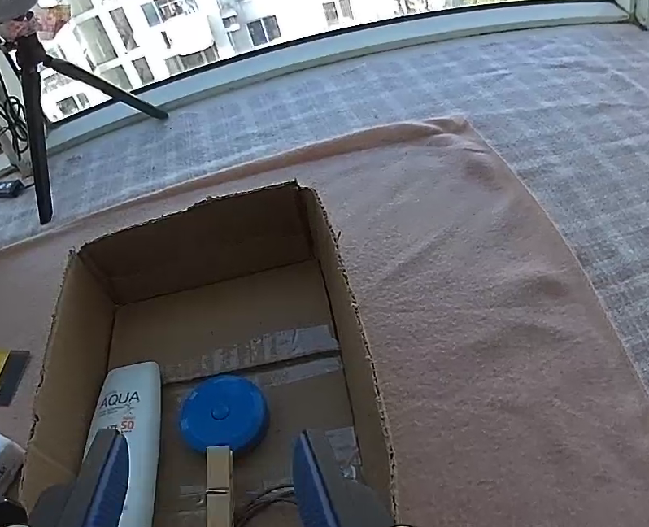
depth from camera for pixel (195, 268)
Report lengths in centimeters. About 34.1cm
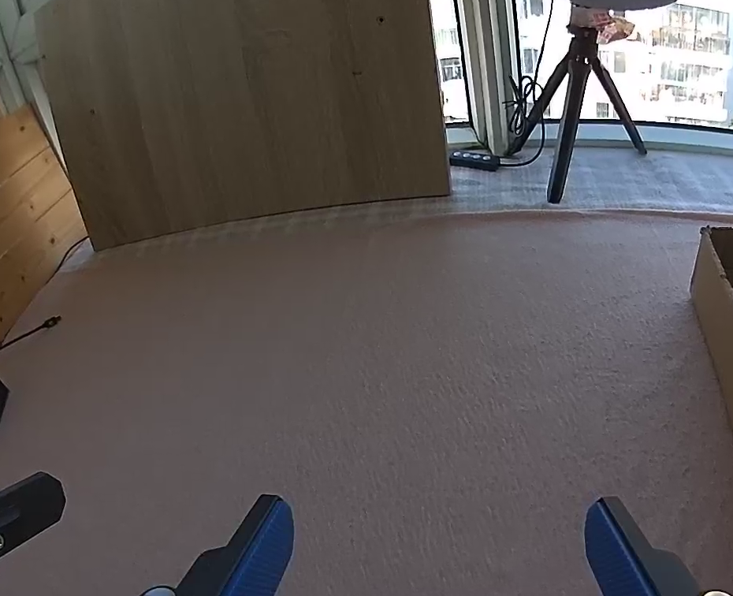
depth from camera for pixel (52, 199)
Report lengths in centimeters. About 69.3cm
